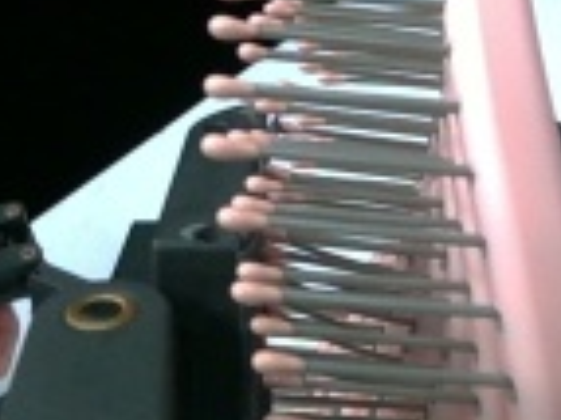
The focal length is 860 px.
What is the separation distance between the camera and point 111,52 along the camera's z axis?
1.056 metres

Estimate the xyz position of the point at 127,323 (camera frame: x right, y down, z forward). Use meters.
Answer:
(-0.012, 0.009, 0.072)

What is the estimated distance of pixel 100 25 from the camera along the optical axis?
103.6 centimetres

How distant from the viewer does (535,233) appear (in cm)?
7.5

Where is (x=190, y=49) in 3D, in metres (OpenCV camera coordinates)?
(-0.117, -0.211, 1.099)

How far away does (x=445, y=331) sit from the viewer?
0.081 meters

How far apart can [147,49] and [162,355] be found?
1041mm

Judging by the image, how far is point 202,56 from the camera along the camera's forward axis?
111.0 centimetres

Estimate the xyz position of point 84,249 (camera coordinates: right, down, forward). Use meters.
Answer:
(-0.105, 0.020, 0.466)

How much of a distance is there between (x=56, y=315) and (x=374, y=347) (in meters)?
0.029

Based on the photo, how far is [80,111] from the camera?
1064mm

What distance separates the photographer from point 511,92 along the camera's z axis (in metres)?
0.081

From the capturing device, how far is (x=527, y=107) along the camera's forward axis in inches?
3.15

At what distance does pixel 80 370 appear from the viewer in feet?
0.217

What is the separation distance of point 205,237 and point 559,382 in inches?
1.31
